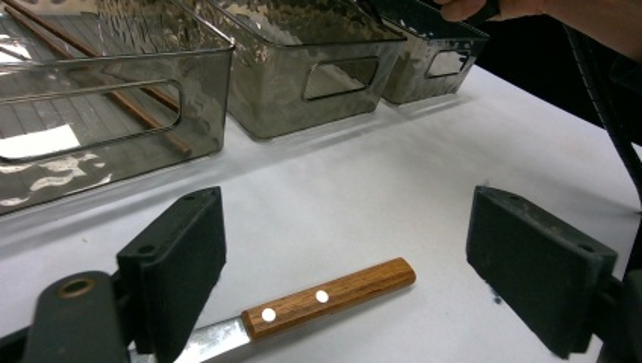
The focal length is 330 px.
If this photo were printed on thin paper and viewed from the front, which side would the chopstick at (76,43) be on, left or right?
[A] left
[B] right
[A] left
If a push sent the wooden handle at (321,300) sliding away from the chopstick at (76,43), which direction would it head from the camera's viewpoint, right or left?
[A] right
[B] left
[A] right
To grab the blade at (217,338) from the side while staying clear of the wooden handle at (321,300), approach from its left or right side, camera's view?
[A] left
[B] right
[A] left
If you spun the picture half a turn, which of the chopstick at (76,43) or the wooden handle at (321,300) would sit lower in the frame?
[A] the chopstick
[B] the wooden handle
[A] the chopstick
